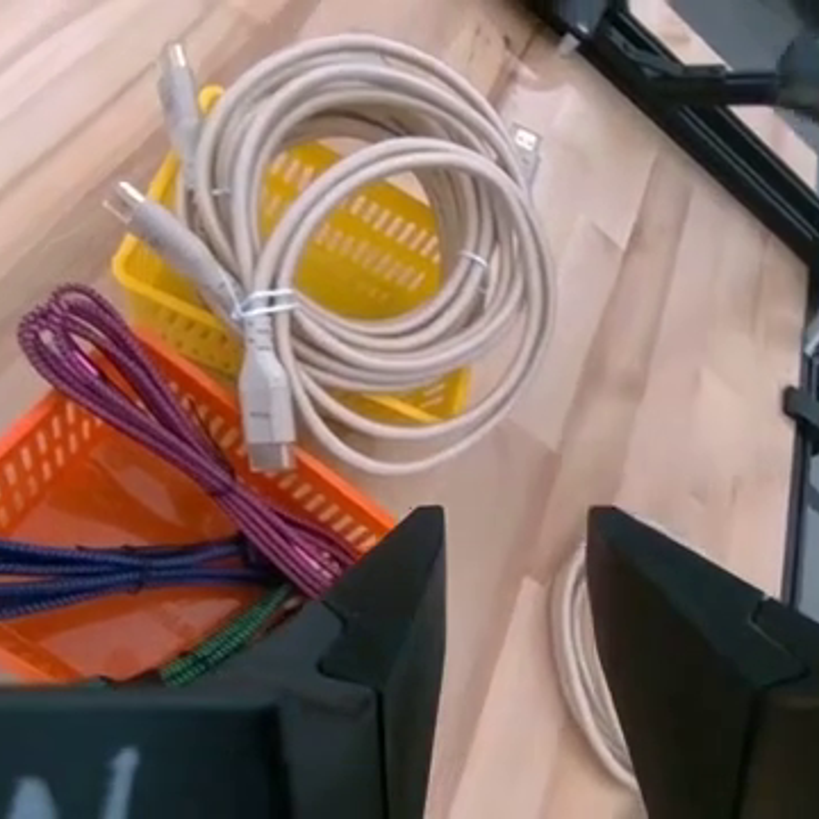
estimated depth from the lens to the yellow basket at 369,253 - 0.385 m
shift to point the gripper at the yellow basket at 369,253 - 0.055 m left and 0.004 m up
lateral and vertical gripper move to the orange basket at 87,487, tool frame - 0.155 m left and 0.069 m down
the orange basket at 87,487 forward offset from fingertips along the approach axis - 0.164 m
